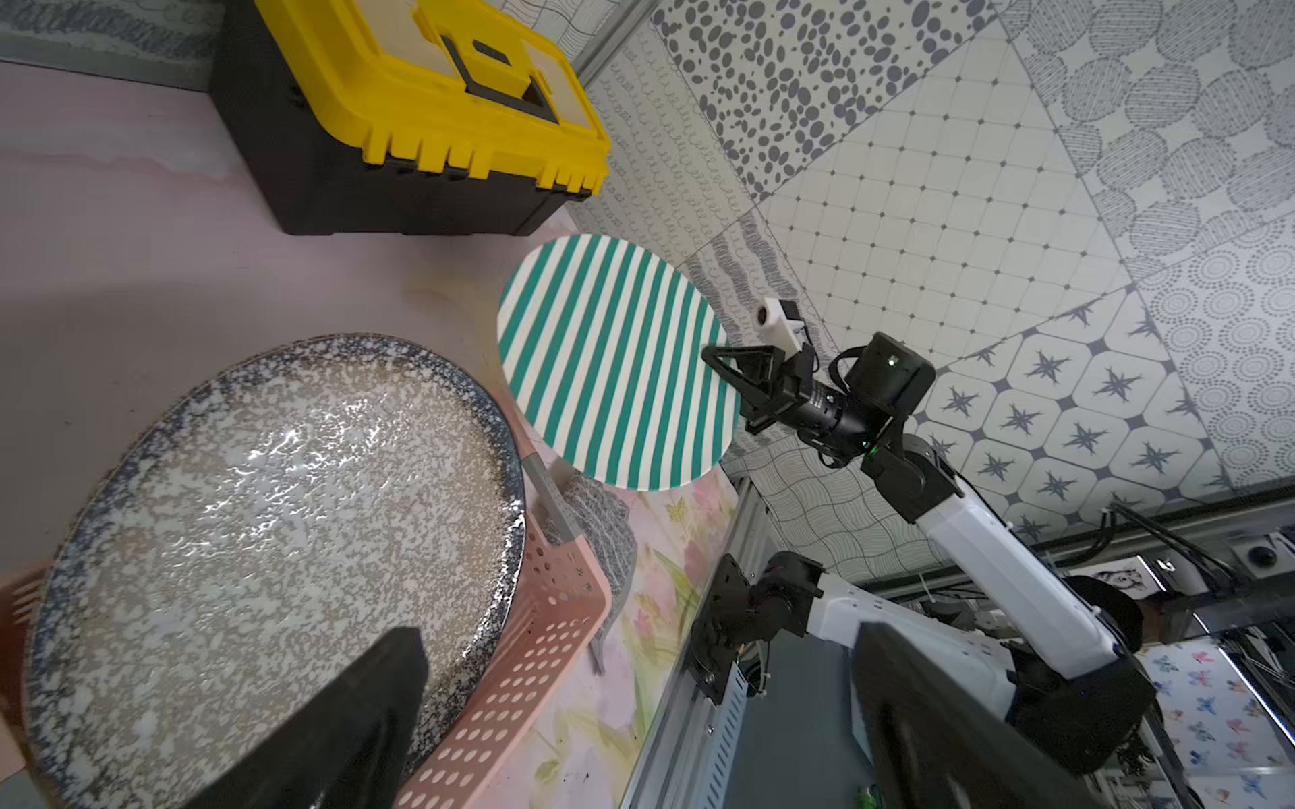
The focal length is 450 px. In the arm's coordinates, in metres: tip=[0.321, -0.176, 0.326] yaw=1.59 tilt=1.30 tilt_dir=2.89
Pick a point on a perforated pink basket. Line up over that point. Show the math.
Perforated pink basket: at (564, 591)
Going straight down, the gripper lands at: (271, 758)
Offset right in the image ≈ 0.168 m
Offset up in the image ≈ 0.120 m
Image right, in the arm's axes = (cos(yaw), sin(yaw)) = (cos(1.59), sin(1.59)) = (-0.019, 1.000)
Image up, in the arm's axes = (-sin(yaw), cos(yaw)) = (-1.000, -0.019)
Move = offset right * image right + offset up * image up = 0.168 * (-0.019, 1.000) + 0.120 * (-1.000, -0.019) = (-0.123, 0.166) m
New position = tip + move = (0.321, -0.176) + (-0.123, 0.166) = (0.198, -0.010) m
Length of the move = sqrt((-0.123)^2 + 0.166^2) = 0.207 m
Lined up already (within 0.02 m)? 0.207 >= 0.02, so no
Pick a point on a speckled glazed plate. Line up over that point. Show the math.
Speckled glazed plate: at (307, 515)
Going straight down, the gripper lands at: (271, 758)
Offset right in the image ≈ -0.045 m (measured parallel to the ground, though from here the point appears right of the landing spot)
Offset up in the image ≈ 0.098 m
Image right, in the arm's axes = (cos(yaw), sin(yaw)) = (cos(1.59), sin(1.59)) = (-0.019, 1.000)
Image up, in the arm's axes = (-sin(yaw), cos(yaw)) = (-1.000, -0.019)
Move = offset right * image right + offset up * image up = -0.045 * (-0.019, 1.000) + 0.098 * (-1.000, -0.019) = (-0.097, -0.047) m
New position = tip + move = (0.321, -0.176) + (-0.097, -0.047) = (0.224, -0.223) m
Length of the move = sqrt((-0.097)^2 + (-0.047)^2) = 0.108 m
Lined up already (within 0.02 m)? 0.108 >= 0.02, so no
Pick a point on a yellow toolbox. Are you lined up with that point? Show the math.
Yellow toolbox: at (411, 116)
Going straight down, the gripper lands at: (271, 758)
Offset right in the image ≈ -0.107 m (measured parallel to the ground, though from here the point appears right of the landing spot)
Offset up in the image ≈ 0.348 m
Image right, in the arm's axes = (cos(yaw), sin(yaw)) = (cos(1.59), sin(1.59)) = (-0.019, 1.000)
Image up, in the arm's axes = (-sin(yaw), cos(yaw)) = (-1.000, -0.019)
Move = offset right * image right + offset up * image up = -0.107 * (-0.019, 1.000) + 0.348 * (-1.000, -0.019) = (-0.346, -0.114) m
New position = tip + move = (0.321, -0.176) + (-0.346, -0.114) = (-0.025, -0.290) m
Length of the move = sqrt((-0.346)^2 + (-0.114)^2) = 0.364 m
Lined up (within 0.02 m)? 0.364 >= 0.02, so no
